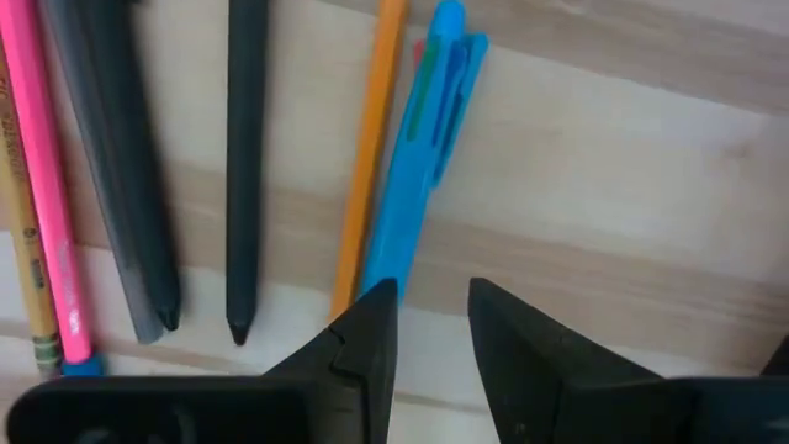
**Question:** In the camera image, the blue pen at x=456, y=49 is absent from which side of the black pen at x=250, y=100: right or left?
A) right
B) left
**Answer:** B

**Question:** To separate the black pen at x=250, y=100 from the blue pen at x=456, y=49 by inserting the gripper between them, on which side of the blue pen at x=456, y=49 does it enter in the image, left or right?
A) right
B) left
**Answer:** B

